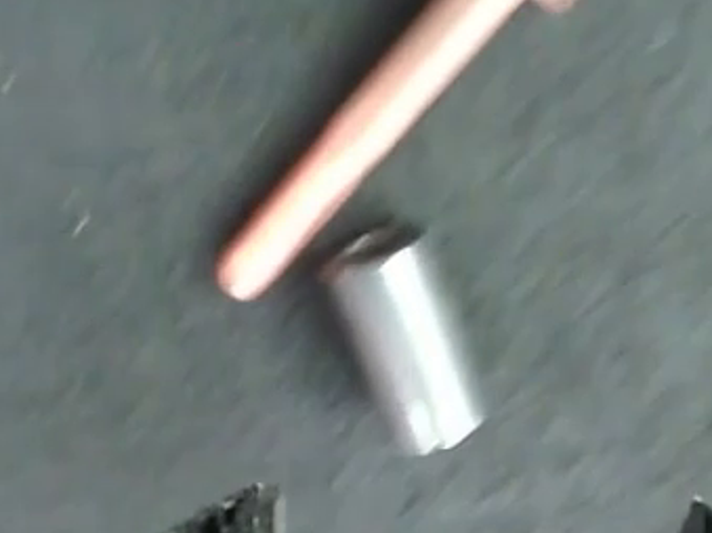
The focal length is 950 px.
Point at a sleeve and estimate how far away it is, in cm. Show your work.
Position in the image: (402, 338)
Edge pixels: (363, 232), (445, 448)
Apparent size = sqrt((445 - 363)**2 + (448 - 232)**2) = 231 px
True size ~ 4.2 cm
Distance = focal length * true size / apparent size = 950 * 4.2 / 231 = 17.3 cm
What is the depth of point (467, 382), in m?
0.178
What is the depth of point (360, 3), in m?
0.157
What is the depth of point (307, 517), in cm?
19.7
